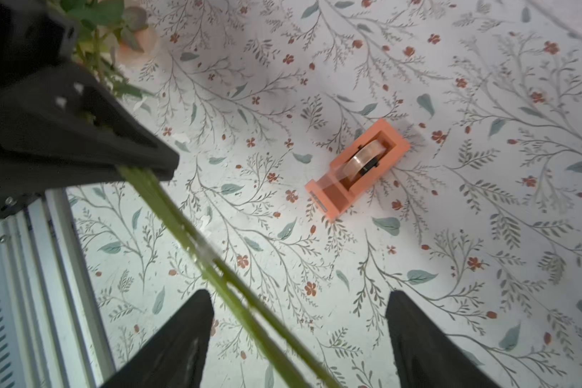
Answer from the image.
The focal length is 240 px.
I need to move sideways to line up with the orange tape dispenser at (371, 156), and the move is 7 cm to the right.
From where the picture was taken, the orange tape dispenser at (371, 156) is about 24 cm away.
